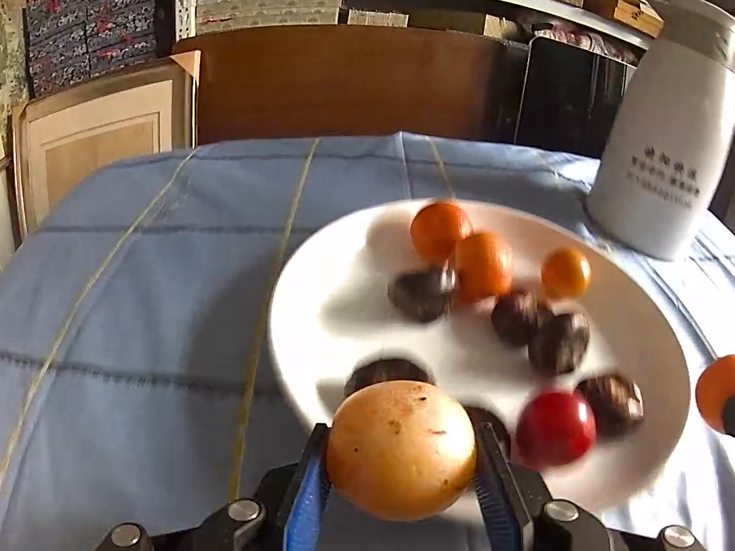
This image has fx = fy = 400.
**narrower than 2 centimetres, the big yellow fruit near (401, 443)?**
No.

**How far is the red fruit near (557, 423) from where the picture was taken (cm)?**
16.3 centimetres.

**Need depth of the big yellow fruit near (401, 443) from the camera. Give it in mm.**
99 millimetres.

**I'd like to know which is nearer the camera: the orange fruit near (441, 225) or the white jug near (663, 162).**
The orange fruit.

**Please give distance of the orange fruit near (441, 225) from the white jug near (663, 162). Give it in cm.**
25.7 centimetres.

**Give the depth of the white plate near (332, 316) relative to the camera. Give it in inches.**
9.5 inches.

